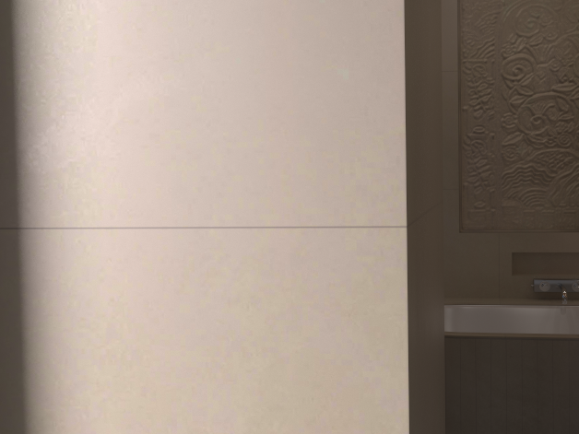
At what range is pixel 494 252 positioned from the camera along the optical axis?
438 cm

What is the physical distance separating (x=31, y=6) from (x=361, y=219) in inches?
16.9

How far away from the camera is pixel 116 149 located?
90cm

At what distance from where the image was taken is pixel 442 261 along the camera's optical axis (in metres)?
1.54

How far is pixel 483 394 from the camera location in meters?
3.39

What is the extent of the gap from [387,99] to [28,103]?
39 cm

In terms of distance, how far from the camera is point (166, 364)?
895mm

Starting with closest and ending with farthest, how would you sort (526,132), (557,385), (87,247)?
(87,247) → (557,385) → (526,132)

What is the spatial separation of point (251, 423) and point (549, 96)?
3805 millimetres

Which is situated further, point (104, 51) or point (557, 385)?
point (557, 385)

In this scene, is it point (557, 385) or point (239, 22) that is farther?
point (557, 385)

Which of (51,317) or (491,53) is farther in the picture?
(491,53)

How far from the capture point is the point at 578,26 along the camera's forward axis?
167 inches

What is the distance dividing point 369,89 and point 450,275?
373 centimetres

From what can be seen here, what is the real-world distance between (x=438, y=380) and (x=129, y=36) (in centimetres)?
81

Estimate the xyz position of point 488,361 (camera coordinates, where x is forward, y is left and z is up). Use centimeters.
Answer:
(338, -83, -61)

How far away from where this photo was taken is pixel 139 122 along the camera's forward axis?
887 millimetres

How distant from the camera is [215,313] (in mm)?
880

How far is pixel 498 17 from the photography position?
4333mm

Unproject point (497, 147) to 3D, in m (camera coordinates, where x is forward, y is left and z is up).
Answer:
(4.37, -1.13, 0.38)

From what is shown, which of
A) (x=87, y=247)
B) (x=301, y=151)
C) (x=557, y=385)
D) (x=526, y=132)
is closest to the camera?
(x=301, y=151)

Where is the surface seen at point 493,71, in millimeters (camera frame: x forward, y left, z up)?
(4355, -1106, 790)

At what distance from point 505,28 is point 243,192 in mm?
3803
